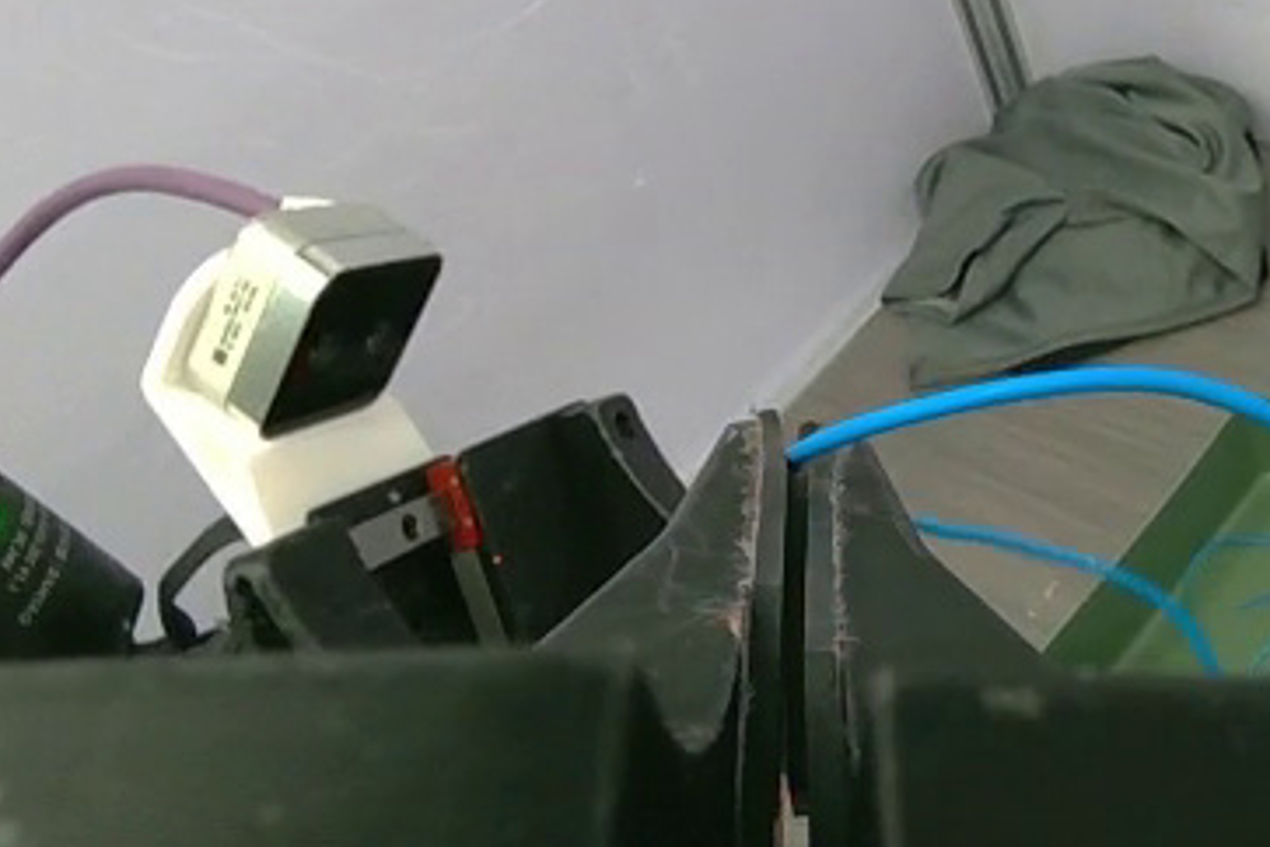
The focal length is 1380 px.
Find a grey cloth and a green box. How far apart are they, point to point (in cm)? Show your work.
Grey cloth: at (1100, 222), depth: about 85.7 cm
Green box: at (1257, 484), depth: about 71.9 cm
Gap across the image: about 15.6 cm
Depth gap = 85.7 - 71.9 = 13.8 cm
Distance = sqrt(gap across the image^2 + depth gap^2) = sqrt(15.6^2 + 13.8^2) = 20.8 cm
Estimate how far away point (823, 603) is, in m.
0.09
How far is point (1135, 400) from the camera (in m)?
0.80
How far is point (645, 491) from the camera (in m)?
0.33
